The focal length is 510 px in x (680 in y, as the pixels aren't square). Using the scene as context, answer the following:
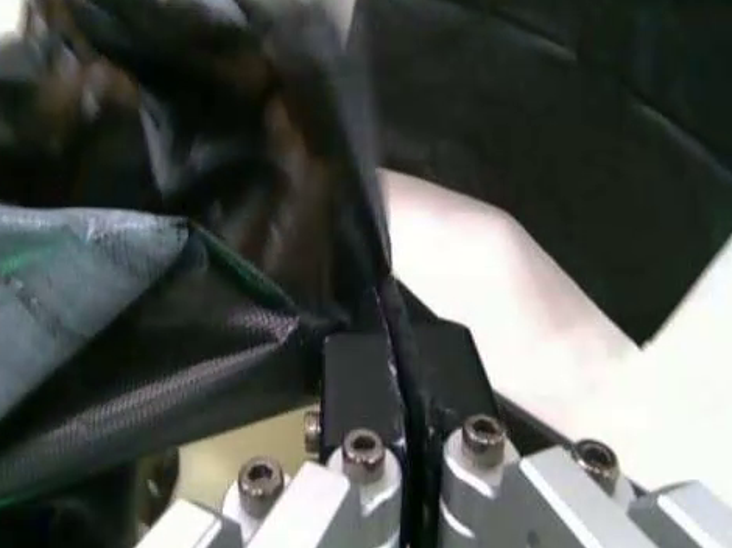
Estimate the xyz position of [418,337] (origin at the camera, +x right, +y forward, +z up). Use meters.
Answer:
(0.012, 0.117, -0.011)

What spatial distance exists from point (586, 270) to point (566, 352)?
0.089 metres

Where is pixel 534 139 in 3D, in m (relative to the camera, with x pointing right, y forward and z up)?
(0.130, 0.406, 0.078)

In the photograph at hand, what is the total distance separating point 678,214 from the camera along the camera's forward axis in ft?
1.226

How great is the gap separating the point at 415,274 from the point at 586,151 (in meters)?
0.189

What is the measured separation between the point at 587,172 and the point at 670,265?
0.079 metres

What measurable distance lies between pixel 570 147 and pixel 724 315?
6.60 inches

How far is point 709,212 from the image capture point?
1.191ft

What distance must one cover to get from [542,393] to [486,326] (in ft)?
0.263

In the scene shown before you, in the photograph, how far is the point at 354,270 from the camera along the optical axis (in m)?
0.140

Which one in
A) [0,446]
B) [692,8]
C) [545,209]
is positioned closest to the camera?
[0,446]

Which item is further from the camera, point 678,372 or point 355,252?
point 678,372

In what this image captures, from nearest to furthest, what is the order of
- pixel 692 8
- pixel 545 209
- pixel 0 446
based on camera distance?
pixel 0 446 < pixel 692 8 < pixel 545 209

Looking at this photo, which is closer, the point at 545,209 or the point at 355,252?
the point at 355,252

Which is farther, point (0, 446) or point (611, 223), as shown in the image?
point (611, 223)

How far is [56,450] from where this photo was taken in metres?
0.116

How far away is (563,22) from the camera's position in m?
0.364

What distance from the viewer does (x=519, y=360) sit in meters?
0.522

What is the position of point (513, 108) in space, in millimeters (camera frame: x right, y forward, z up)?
(112, 402, 95)

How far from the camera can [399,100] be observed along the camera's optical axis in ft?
1.358

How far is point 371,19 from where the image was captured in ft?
1.261

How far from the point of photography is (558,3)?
1.185 feet

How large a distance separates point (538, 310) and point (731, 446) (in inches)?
7.56
